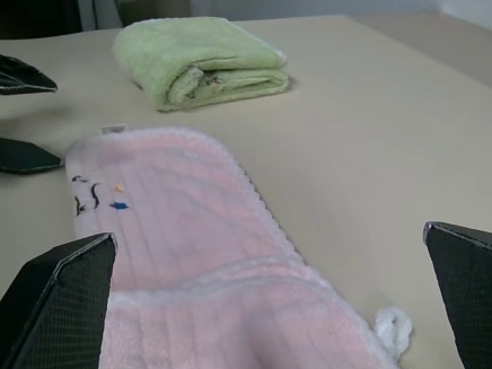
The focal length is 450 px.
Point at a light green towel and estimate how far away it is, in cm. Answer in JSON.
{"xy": [192, 62], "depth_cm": 40.1}
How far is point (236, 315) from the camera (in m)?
0.229
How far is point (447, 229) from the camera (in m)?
0.093
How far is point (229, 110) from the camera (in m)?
0.434
